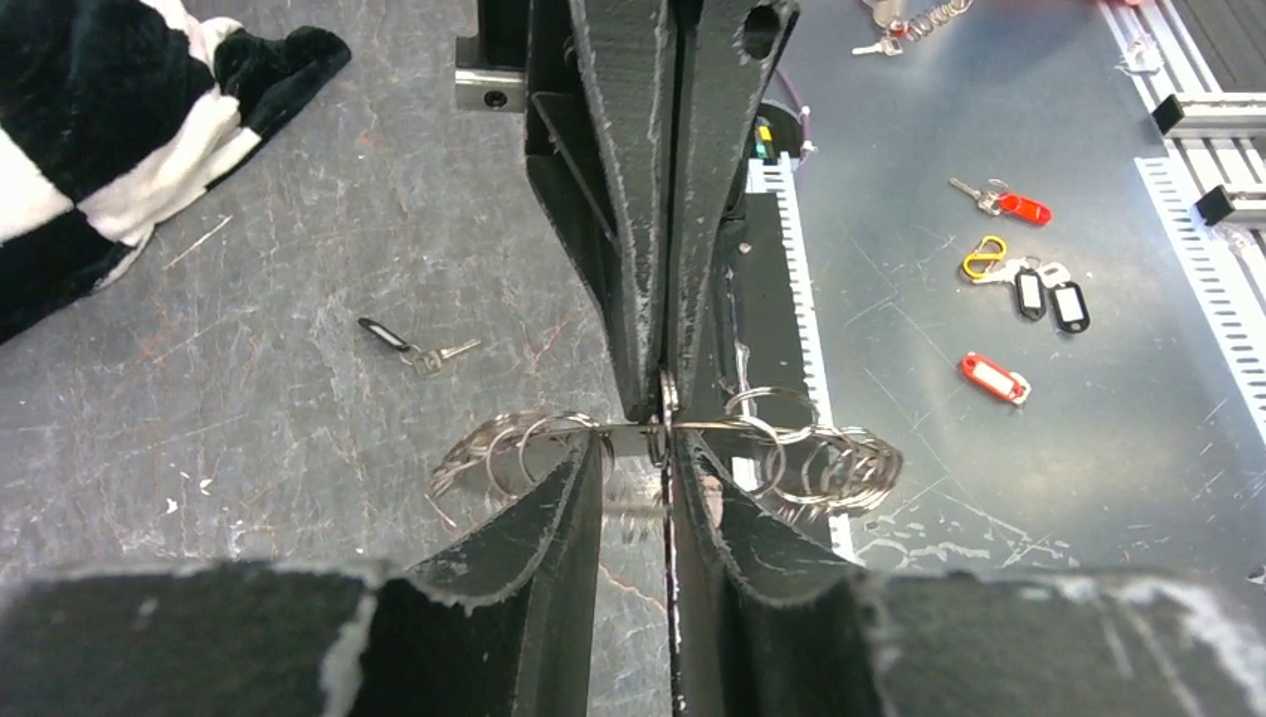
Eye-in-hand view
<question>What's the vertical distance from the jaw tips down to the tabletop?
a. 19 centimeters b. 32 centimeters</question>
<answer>b</answer>
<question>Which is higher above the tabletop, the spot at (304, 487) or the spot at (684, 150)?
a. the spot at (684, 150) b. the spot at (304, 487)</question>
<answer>a</answer>
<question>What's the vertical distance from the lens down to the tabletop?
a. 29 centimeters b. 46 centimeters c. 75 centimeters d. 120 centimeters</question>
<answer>b</answer>
